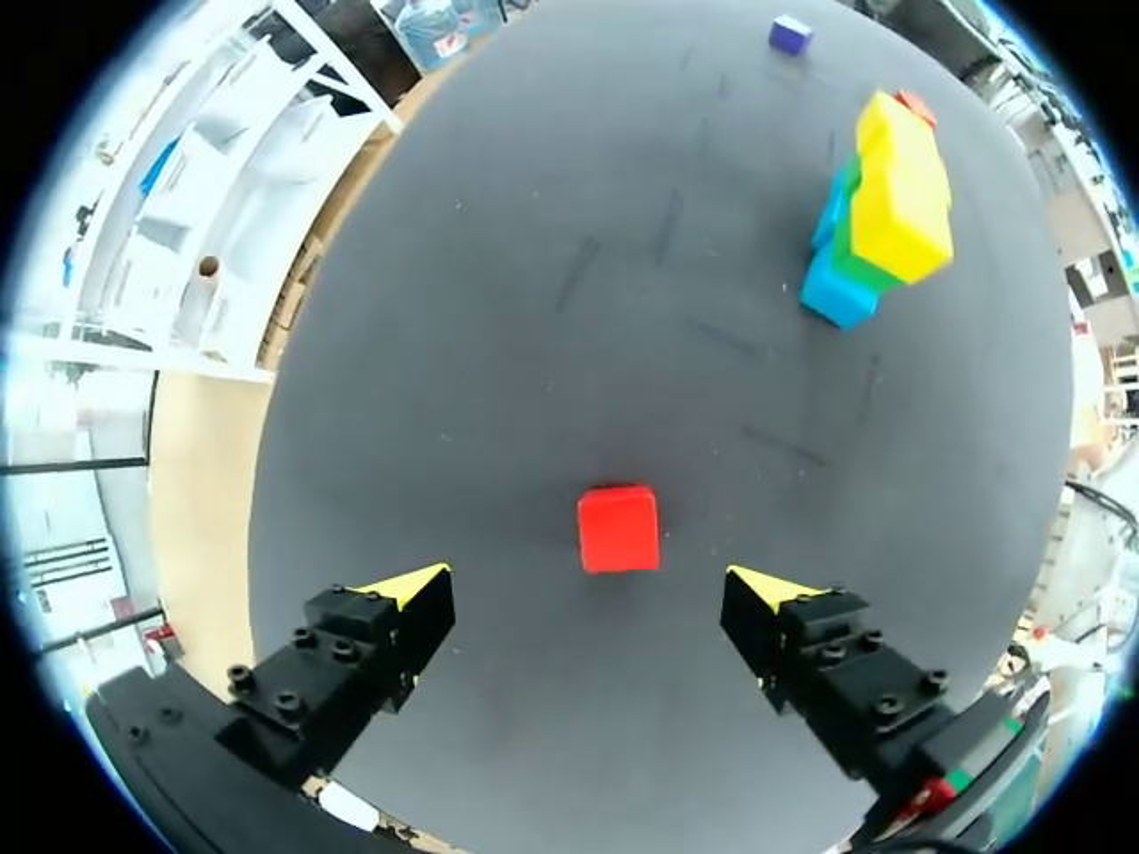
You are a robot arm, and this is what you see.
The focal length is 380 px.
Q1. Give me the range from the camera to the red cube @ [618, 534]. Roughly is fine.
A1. 14 cm.

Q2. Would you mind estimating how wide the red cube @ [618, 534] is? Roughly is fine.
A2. 3 cm.

